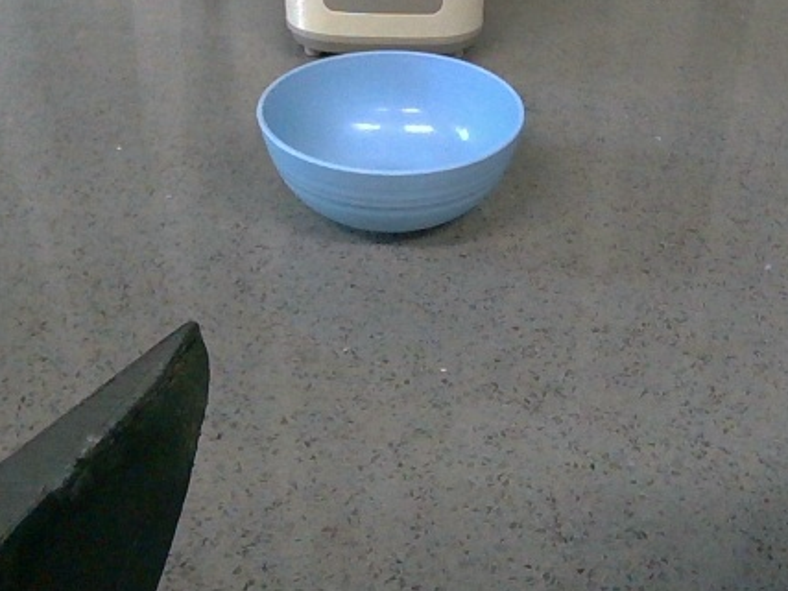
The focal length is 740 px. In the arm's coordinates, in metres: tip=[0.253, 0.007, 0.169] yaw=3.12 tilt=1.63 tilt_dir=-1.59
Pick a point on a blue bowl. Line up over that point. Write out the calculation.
Blue bowl: at (390, 137)
Where the gripper would land: below the image
Gap right in the image ~ -0.034 m
Gap up in the image ~ 0.335 m
Image right, in the arm's axes = (cos(yaw), sin(yaw)) = (cos(3.12), sin(3.12)) = (-1.000, 0.022)
Image up, in the arm's axes = (-sin(yaw), cos(yaw)) = (-0.022, -1.000)
Move = gap right * image right + gap up * image up = -0.034 * (-1.000, 0.022) + 0.335 * (-0.022, -1.000) = (0.027, -0.336) m
New position = tip + move = (0.253, 0.007) + (0.027, -0.336) = (0.280, -0.329) m
Distance to move = sqrt(0.027**2 + (-0.336)**2) = 0.337 m
Lined up to begin with (within 0.02 m)? 0.337 >= 0.02, so no
